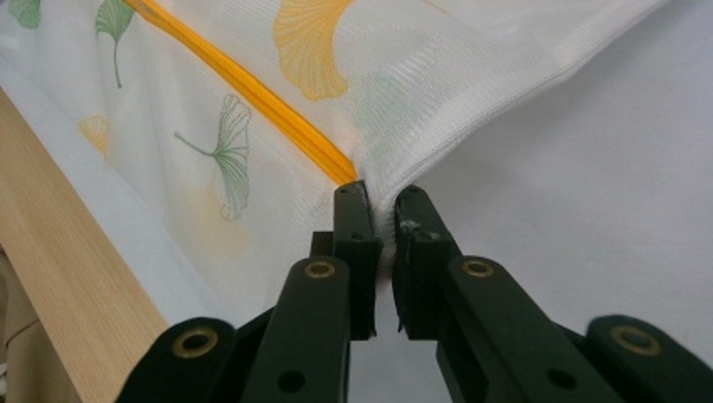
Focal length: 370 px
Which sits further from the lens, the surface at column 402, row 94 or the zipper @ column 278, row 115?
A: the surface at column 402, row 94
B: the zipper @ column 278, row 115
B: the zipper @ column 278, row 115
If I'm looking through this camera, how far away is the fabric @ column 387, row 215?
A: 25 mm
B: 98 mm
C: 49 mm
B: 98 mm
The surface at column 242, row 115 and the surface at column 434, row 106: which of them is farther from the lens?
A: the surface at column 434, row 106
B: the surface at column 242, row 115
B: the surface at column 242, row 115
